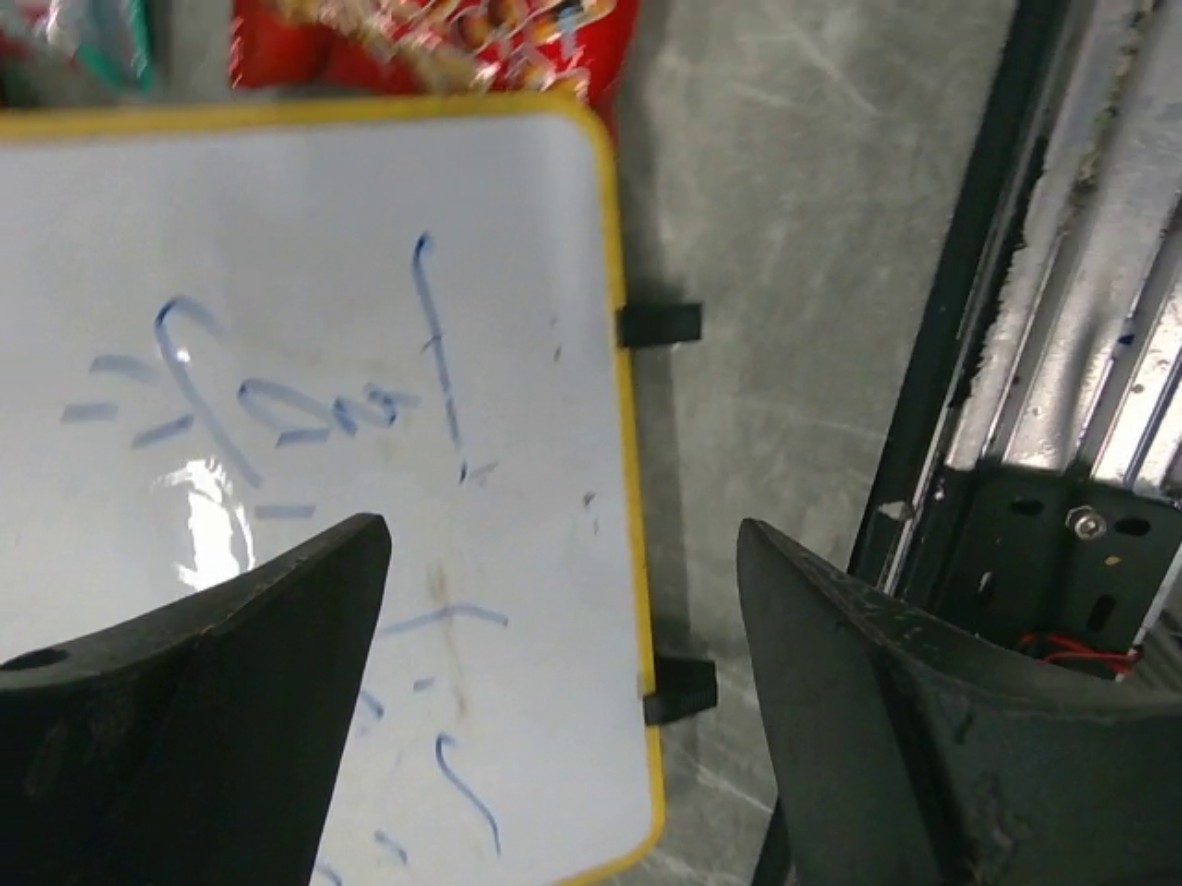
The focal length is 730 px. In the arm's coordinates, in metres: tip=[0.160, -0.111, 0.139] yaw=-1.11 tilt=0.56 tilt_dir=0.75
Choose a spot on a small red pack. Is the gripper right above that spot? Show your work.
Small red pack: at (399, 47)
Spot straight below the gripper: (661, 385)
Offset right in the image ≈ -0.080 m
Offset up in the image ≈ 0.111 m
Image right, in the arm's axes = (cos(yaw), sin(yaw)) = (cos(-1.11), sin(-1.11)) = (0.445, -0.896)
Image up, in the arm's axes = (-sin(yaw), cos(yaw)) = (0.896, 0.445)
Move = offset right × image right + offset up × image up = -0.080 × (0.445, -0.896) + 0.111 × (0.896, 0.445) = (0.064, 0.121) m
Goal = tip + move = (0.160, -0.111) + (0.064, 0.121) = (0.224, 0.010) m
Length of the move = √(0.064² + 0.121²) = 0.137 m
Lined up (within 0.02 m)? 0.137 ≥ 0.02, so no
